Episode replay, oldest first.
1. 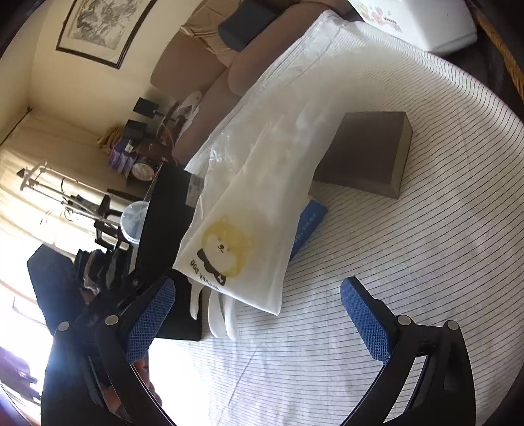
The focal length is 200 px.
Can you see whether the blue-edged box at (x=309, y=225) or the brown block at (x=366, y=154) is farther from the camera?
The blue-edged box, it's more distant.
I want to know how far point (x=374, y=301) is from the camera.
Looks like 80 millimetres.
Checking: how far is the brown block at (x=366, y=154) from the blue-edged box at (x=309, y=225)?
Around 82 millimetres.
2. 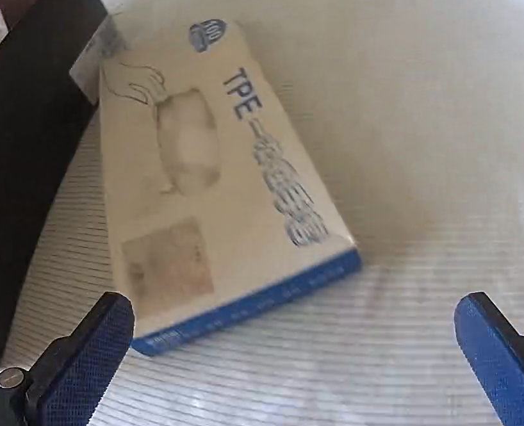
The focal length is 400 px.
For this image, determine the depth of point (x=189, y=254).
207 millimetres.
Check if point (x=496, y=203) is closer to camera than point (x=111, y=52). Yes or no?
yes
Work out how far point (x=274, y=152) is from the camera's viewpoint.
Estimated at 224 millimetres.
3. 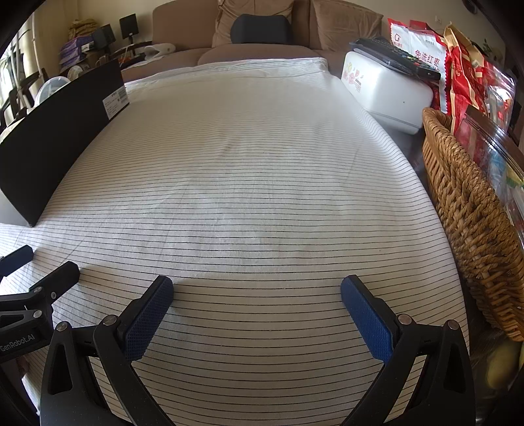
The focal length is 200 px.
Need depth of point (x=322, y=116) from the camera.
Close to 241 millimetres.
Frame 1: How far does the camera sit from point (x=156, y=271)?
That's 270 millimetres.
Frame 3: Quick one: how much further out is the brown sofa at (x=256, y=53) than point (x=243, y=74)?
377 millimetres, approximately.
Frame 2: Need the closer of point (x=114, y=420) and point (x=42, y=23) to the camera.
Point (x=114, y=420) is nearer the lens.
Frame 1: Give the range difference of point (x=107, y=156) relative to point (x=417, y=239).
Close to 1517 millimetres.
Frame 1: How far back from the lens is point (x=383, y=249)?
That's 126 millimetres.
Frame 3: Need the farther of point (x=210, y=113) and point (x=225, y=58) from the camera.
Point (x=225, y=58) lies farther out.
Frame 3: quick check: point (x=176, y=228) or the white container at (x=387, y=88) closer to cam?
That would be point (x=176, y=228).
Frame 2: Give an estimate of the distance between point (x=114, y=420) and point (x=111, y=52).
Estimated: 319 millimetres.
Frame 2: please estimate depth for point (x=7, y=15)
I'd say 291 millimetres.
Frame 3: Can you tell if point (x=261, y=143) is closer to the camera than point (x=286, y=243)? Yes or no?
no
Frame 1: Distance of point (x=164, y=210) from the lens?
Roughly 327 millimetres from the viewpoint.
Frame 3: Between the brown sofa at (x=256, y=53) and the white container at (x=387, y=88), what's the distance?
My estimate is 853 millimetres.
